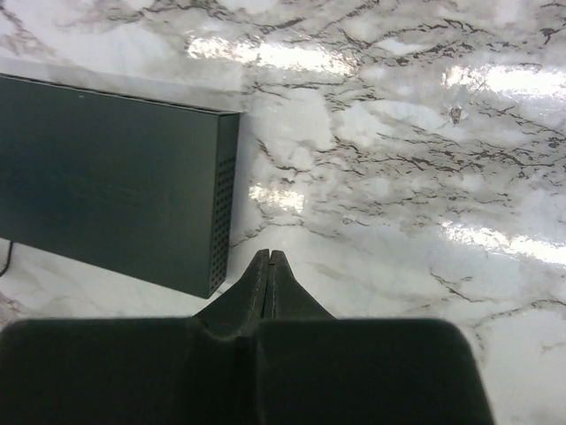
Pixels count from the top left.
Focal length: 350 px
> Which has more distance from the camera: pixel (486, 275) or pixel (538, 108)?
pixel (486, 275)
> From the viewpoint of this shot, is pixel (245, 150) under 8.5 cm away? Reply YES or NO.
NO
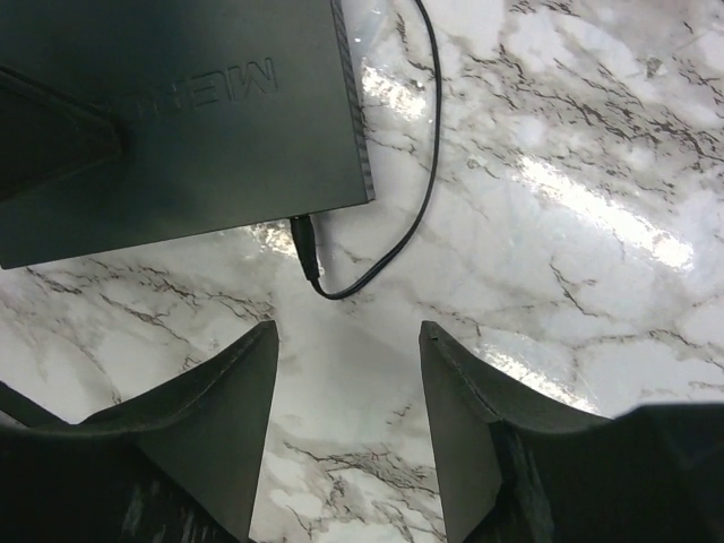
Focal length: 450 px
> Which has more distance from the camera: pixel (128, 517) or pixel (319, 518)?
pixel (319, 518)
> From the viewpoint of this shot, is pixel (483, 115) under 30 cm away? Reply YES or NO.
YES
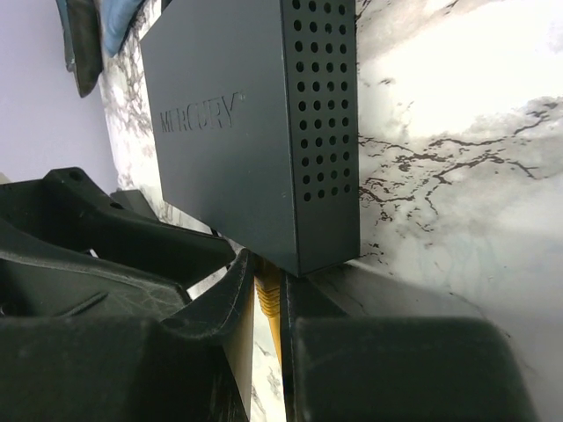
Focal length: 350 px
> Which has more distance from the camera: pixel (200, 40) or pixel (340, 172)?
pixel (200, 40)
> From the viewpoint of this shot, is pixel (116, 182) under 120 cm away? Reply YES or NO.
YES
